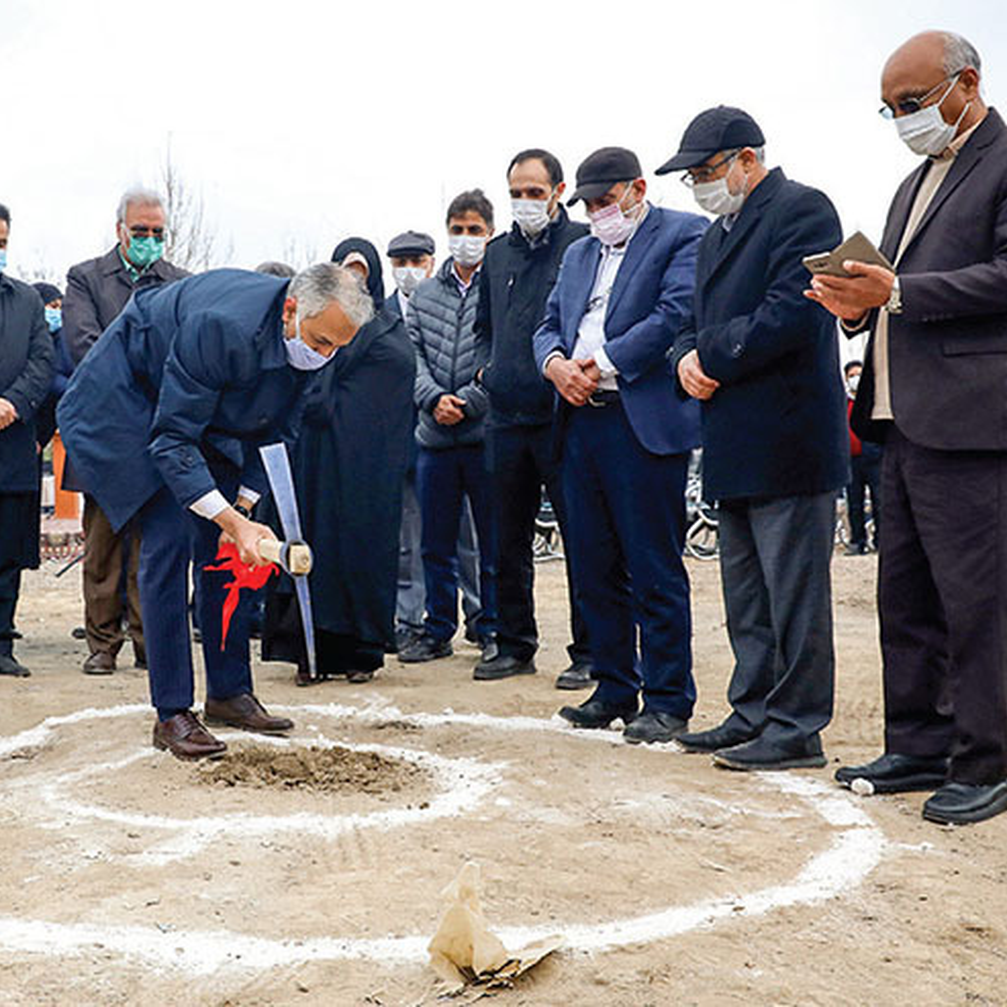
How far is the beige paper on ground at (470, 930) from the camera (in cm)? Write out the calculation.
Edge pixels: (463, 865), (556, 951)
True span ≈ 24.8 cm
Span in the image = sqrt((556 - 463)^2 + (951 - 865)^2) = 127 px
Focal length ≈ 1360 px
Depth = focal length * true span / span in the image = 1360 * 24.8 / 127 = 265.6 cm
